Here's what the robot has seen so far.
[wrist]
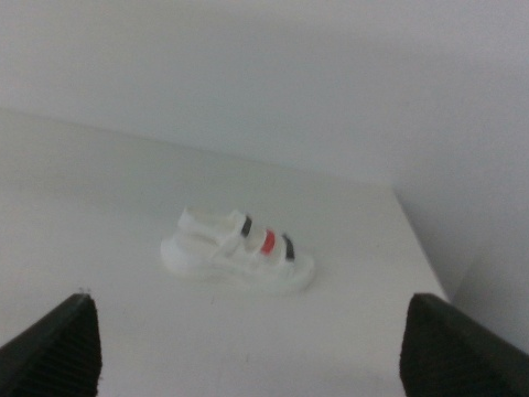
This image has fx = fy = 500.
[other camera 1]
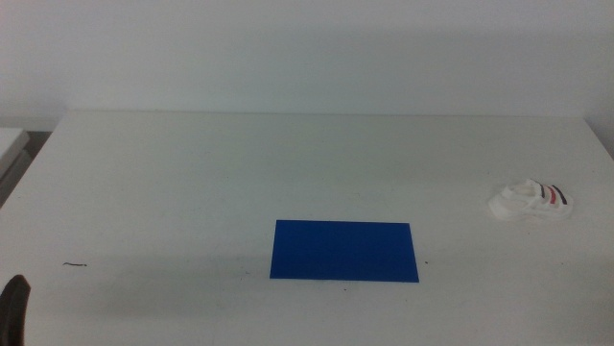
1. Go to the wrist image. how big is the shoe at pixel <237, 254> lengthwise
5.1 inches
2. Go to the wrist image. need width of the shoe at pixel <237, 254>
2.2 inches
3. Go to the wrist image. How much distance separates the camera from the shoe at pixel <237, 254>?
16.1 inches
